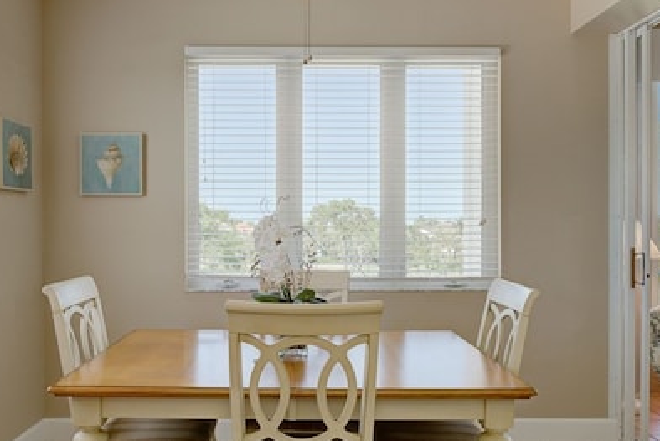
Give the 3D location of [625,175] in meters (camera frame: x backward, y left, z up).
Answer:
(-3.65, -1.66, 0.25)

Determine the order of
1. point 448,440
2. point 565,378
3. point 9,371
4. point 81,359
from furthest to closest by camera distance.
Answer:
point 565,378 > point 9,371 > point 81,359 > point 448,440

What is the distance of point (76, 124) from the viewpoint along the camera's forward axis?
3613 millimetres

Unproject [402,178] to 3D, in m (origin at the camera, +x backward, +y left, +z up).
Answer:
(-3.72, -0.42, 0.24)

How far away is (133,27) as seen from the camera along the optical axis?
3.64 meters

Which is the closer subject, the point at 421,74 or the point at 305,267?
the point at 305,267

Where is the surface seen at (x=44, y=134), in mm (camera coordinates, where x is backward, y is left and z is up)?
(-3597, 1626, 484)

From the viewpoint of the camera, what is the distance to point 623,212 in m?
3.68

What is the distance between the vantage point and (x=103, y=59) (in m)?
3.62

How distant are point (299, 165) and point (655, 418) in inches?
113

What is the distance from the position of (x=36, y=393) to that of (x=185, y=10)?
231 centimetres

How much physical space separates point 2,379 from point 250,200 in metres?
1.59

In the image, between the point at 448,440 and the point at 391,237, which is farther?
the point at 391,237

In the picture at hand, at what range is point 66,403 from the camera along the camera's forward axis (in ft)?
11.7

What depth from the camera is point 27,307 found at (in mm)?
3360

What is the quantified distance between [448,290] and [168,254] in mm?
1626

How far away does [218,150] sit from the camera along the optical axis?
145 inches

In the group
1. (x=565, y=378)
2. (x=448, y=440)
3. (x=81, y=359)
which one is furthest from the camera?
(x=565, y=378)

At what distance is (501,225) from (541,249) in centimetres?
27

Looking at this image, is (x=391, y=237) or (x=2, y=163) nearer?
(x=2, y=163)

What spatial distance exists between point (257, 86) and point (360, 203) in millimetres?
904

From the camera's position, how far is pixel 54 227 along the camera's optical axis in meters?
3.59

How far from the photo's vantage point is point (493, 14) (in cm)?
373
